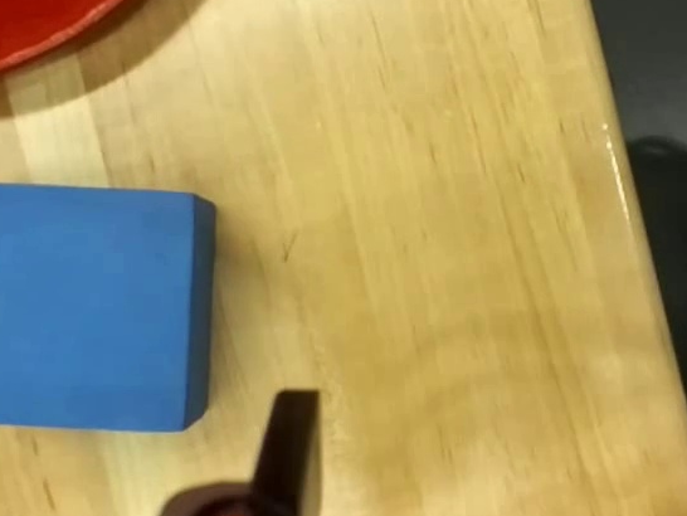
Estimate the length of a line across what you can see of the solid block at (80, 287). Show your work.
Actual size ≈ 7.6 cm
Endpoints: (76, 429), (84, 187)
Apparent size = √((84 - 76)² + (429 - 187)²) = 242 px
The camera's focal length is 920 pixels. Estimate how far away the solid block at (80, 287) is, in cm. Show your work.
Depth = focal length × actual size / apparent size = 920 × 7.6 / 242 = 28.9 cm
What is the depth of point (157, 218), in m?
0.290
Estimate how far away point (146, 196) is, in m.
0.291
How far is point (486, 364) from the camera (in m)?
0.334
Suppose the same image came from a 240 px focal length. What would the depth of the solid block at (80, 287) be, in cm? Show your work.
Depth = focal length × actual size / apparent size = 240 × 7.6 / 242 = 7.5 cm
